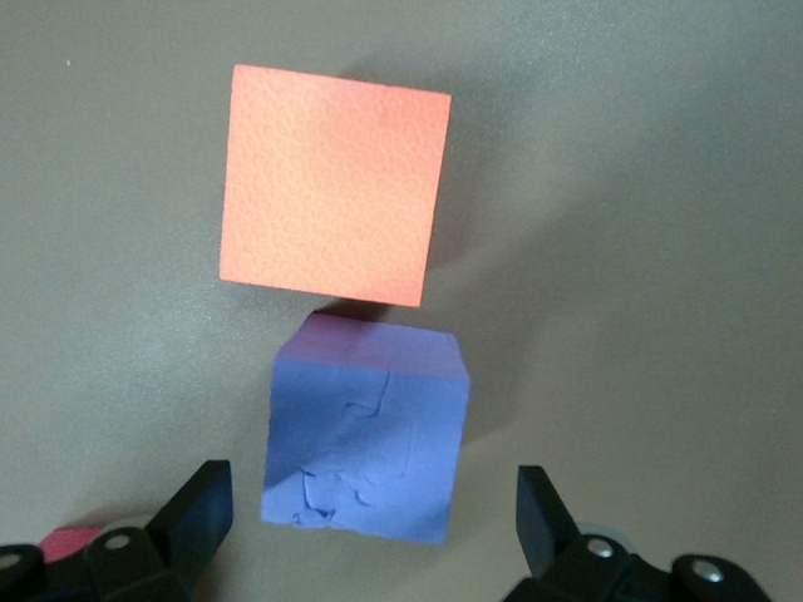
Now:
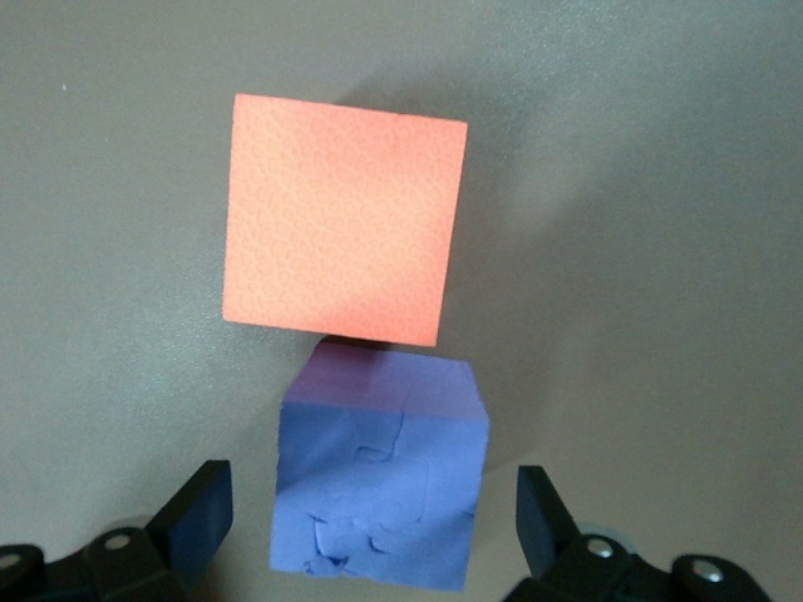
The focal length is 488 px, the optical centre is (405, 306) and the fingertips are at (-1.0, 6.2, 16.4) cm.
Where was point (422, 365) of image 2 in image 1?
[409, 334]
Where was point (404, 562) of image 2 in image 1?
[388, 514]
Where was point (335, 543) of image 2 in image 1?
[323, 496]
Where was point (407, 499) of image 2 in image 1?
[391, 454]
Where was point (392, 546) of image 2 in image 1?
[376, 499]
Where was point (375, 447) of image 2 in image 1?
[362, 403]
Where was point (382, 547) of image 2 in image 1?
[367, 500]
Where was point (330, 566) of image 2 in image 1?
[318, 517]
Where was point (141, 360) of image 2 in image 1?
[139, 329]
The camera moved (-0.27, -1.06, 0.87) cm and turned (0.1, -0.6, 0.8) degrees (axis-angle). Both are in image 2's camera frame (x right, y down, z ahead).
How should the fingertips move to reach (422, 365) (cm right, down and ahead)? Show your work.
Match in image 1: (409, 334)
Lens distortion: small
Without the rotation = (409, 334) rotated by (-0.1, 0.6, -0.8) degrees = (415, 335)
Disparity in y = 335 - 365 = -30 px
Pixels from centre = 335 - 306 = 29 px
Depth = (focal length · move down - pixels from centre · move ahead) / disparity = (488 · (-1.06) - 29 · 0.87) / (-30) = (-517.28 - 25.23) / (-30) = -542.51 / (-30) = 18.1 cm
Right of the camera = (x - centre x) · depth / focal length = (422 - 405) · 18.1 / 488 = 0.6 cm
Down from the camera = (y - centre y) · depth / focal length = (365 - 306) · 18.1 / 488 = 2.2 cm
From the fingertips = (right, down, depth) - fingertips = (0.6, 2.2, 18.1) - (-1.0, 6.2, 16.4) = (1.6, -4.0, 1.7) cm
Between the fingers? no
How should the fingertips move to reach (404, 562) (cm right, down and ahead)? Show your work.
Match in image 1: (388, 514)
Lens distortion: small
Without the rotation = (388, 514) rotated by (-0.1, 0.6, -0.8) degrees = (396, 515)
Disparity in y = 515 - 562 = -47 px
Pixels from centre = 515 - 306 = 209 px
Depth = (focal length · move down - pixels from centre · move ahead) / disparity = (488 · (-1.06) - 209 · 0.87) / (-47) = (-517.28 - 181.83) / (-47) = -699.11 / (-47) = 14.9 cm
Right of the camera = (x - centre x) · depth / focal length = (404 - 405) · 14.9 / 488 = 0.0 cm
Down from the camera = (y - centre y) · depth / focal length = (562 - 306) · 14.9 / 488 = 7.8 cm
From the fingertips = (right, down, depth) - fingertips = (0.0, 7.8, 14.9) - (-1.0, 6.2, 16.4) = (1.0, 1.6, -1.5) cm
Between the fingers? maybe
